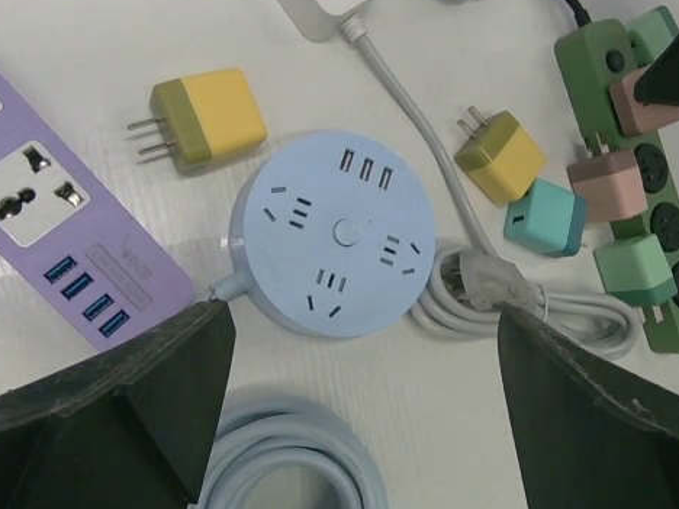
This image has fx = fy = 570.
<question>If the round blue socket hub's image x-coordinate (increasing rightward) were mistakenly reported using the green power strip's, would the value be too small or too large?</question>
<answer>too large</answer>
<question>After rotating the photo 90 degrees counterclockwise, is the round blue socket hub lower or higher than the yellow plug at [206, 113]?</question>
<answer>higher</answer>
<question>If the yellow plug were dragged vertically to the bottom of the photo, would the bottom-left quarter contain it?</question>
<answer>yes</answer>
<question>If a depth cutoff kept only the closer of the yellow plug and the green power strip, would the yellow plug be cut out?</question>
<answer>no</answer>
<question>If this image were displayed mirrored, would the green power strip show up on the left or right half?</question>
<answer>left</answer>
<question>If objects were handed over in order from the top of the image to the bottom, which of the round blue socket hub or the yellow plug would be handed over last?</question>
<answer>the round blue socket hub</answer>
